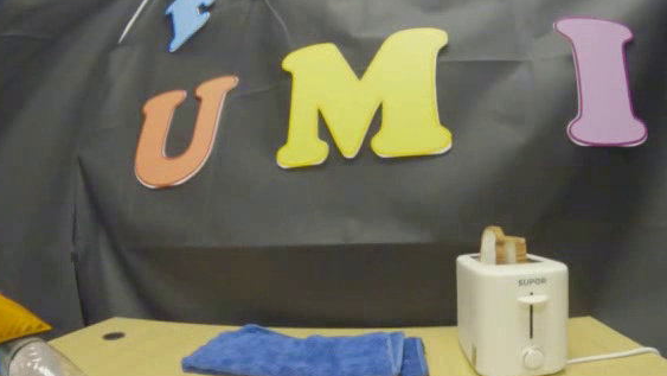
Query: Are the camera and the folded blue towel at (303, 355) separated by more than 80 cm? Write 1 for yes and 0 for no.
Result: 0
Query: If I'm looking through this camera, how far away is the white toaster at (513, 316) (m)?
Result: 0.388 m.
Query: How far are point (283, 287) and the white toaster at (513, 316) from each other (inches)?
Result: 20.0 in.
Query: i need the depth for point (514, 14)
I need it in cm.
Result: 67.9 cm.
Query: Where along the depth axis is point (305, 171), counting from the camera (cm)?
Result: 78.9 cm.
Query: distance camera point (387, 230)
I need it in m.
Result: 0.705 m.
